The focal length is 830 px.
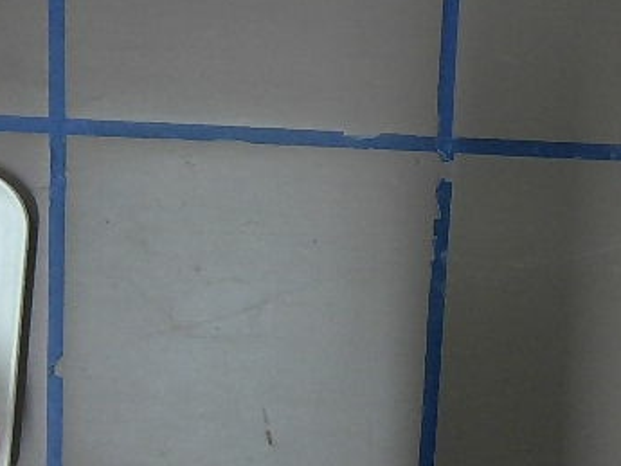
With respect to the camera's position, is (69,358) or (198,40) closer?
(198,40)

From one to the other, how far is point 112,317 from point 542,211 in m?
0.279

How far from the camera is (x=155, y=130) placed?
51.9 centimetres

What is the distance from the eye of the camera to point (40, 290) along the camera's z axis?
1.769ft

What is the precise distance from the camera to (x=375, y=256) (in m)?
0.523

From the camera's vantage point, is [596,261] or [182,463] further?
[182,463]

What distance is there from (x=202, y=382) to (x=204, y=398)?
11 mm

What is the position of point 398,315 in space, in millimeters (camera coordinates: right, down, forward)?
(56, 52, 528)

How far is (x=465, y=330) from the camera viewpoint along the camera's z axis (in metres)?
0.527

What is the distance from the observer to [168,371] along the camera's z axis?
543mm

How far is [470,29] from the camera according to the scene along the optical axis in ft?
1.635

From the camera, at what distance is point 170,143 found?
0.520 m

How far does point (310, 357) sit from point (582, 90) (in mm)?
237

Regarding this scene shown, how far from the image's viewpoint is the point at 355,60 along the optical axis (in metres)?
0.505

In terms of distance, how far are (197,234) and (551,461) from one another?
271 mm

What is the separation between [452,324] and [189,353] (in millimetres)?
168

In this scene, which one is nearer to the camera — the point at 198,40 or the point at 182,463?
the point at 198,40

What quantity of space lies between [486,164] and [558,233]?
0.063 m

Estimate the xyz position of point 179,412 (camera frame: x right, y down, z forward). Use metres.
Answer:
(-0.084, 0.116, 0.547)

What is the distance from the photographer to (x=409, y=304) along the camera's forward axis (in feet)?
1.729

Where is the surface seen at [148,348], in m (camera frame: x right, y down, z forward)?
(-0.103, 0.073, 0.541)
